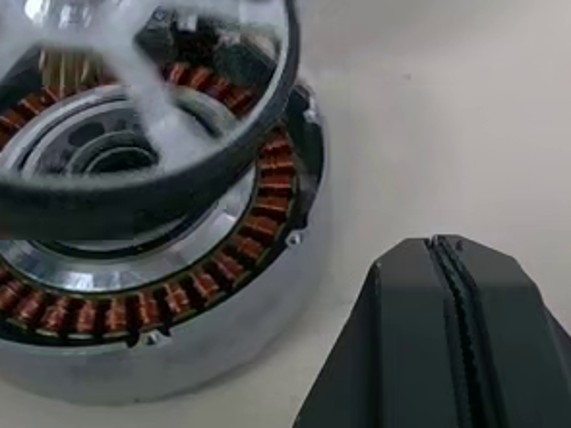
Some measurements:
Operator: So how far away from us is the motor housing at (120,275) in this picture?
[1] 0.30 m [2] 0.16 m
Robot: [2]
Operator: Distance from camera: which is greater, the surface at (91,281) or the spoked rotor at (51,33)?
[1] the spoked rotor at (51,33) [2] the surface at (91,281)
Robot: [2]
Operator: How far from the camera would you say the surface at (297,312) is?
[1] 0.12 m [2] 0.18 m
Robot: [2]
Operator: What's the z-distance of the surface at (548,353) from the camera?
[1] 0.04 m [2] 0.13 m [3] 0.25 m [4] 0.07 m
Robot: [4]
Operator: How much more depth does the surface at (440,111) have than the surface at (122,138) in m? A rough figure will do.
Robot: 0.03 m
